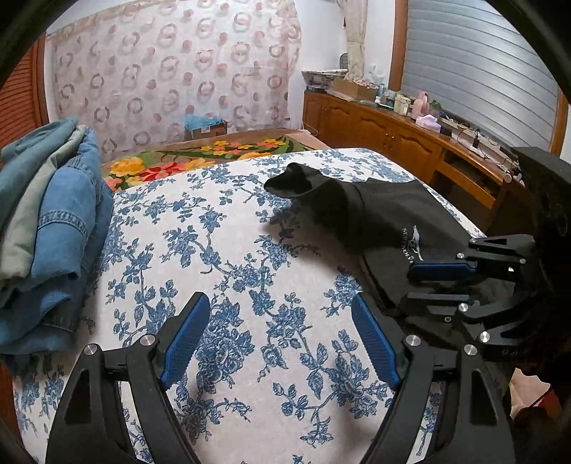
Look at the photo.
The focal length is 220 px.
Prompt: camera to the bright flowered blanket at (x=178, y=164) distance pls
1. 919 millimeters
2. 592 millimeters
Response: 1.

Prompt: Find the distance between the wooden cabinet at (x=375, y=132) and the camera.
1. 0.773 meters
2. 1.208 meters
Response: 2.

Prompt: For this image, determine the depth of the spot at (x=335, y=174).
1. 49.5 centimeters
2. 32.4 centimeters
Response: 2.

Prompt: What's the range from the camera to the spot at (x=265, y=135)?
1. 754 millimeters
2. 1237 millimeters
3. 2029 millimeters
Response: 2.

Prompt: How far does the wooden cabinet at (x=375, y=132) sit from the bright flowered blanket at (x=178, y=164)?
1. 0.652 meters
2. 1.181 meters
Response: 2.

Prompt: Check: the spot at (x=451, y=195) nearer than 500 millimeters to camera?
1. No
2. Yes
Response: 1.

